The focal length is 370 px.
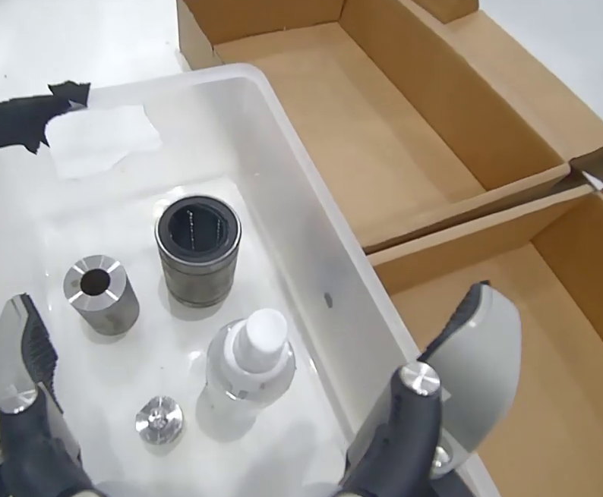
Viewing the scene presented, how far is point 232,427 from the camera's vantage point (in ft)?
0.742

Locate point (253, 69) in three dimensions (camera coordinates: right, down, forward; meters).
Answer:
(-0.034, -0.122, 0.248)

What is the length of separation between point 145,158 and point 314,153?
0.159 meters

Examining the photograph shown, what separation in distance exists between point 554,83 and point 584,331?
362 mm

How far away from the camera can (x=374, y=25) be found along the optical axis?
43.1 cm

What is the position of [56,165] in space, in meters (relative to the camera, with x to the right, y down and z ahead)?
(-0.173, -0.060, 0.232)

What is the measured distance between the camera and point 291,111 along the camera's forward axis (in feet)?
1.240

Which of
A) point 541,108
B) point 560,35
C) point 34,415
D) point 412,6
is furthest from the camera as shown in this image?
point 560,35

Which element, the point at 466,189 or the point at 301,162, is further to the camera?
the point at 466,189

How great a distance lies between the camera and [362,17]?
441 mm

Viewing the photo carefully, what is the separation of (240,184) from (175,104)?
9.2cm

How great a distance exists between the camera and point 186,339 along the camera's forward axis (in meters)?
0.246

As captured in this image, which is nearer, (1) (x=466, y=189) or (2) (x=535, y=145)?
(2) (x=535, y=145)

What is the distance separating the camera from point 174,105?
0.241 metres

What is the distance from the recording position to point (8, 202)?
232 mm

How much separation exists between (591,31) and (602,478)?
2.822 meters

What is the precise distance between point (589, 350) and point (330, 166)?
0.261 metres

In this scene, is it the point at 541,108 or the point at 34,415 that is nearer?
the point at 34,415

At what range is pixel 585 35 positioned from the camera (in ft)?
7.180

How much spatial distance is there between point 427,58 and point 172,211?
0.316 m

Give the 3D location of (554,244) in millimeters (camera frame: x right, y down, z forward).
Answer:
(211, -3, 336)

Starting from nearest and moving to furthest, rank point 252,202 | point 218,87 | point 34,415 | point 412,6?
point 34,415 → point 218,87 → point 252,202 → point 412,6

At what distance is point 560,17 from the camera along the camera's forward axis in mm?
2232
